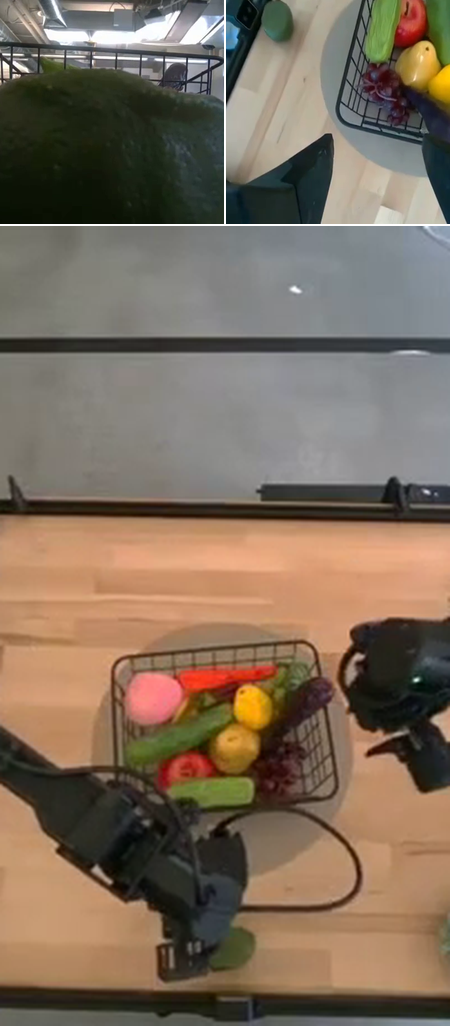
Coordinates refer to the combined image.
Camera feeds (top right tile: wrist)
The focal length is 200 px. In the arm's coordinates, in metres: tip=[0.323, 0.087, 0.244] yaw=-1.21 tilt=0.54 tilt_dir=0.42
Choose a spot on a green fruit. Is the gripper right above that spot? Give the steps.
Green fruit: at (276, 20)
Going straight down, the gripper lands at: (365, 146)
Offset right in the image ≈ -0.157 m
Offset up in the image ≈ 0.223 m
Image right, in the arm's axes = (cos(yaw), sin(yaw)) = (cos(-1.21), sin(-1.21)) = (0.353, -0.936)
Image up, in the arm's axes = (-sin(yaw), cos(yaw)) = (0.936, 0.353)
Move = offset right × image right + offset up × image up = -0.157 × (0.353, -0.936) + 0.223 × (0.936, 0.353) = (0.153, 0.226) m
New position = tip + move = (0.323, 0.087) + (0.153, 0.226) = (0.476, 0.313) m
Length of the move = √(0.153² + 0.226²) = 0.273 m
Lined up (within 0.02 m)? 0.273 ≥ 0.02, so no
